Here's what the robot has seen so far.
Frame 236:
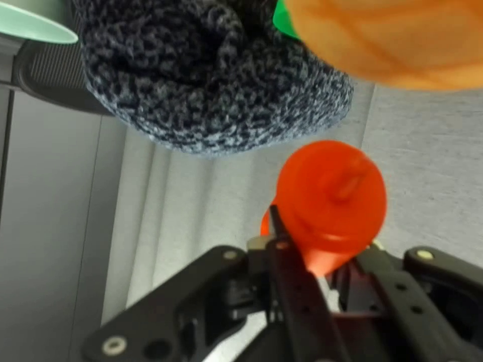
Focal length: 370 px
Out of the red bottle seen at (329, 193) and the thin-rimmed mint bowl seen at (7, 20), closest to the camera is the red bottle.
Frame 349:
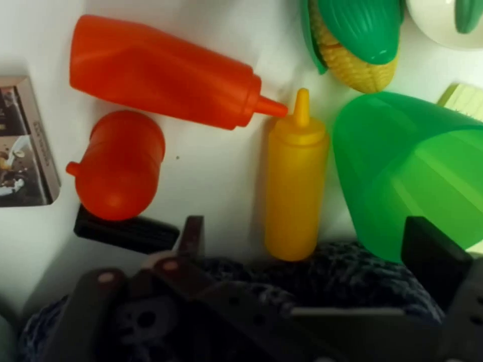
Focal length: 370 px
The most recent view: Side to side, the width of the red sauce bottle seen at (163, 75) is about 3.7cm.
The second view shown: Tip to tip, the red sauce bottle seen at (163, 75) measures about 10.5cm.
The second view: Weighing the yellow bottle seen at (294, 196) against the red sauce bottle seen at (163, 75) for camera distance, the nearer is the red sauce bottle.
